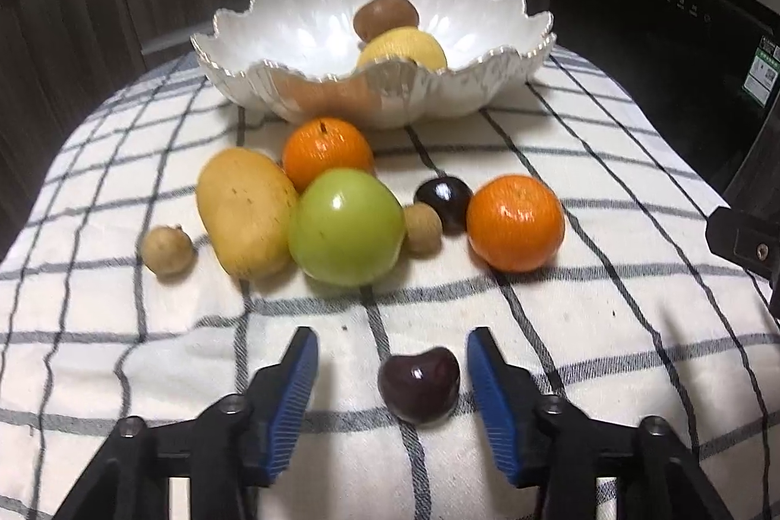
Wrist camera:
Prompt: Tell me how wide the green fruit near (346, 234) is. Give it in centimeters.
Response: 4.4 centimeters

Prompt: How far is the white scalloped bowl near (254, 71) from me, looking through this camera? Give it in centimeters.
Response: 16.7 centimeters

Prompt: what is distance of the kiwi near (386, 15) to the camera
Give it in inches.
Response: 11.2 inches

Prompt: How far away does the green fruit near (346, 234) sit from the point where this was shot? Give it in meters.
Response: 0.131 meters

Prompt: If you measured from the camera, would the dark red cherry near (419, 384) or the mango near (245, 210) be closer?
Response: The dark red cherry

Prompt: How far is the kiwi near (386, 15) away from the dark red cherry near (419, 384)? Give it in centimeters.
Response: 30.5 centimeters

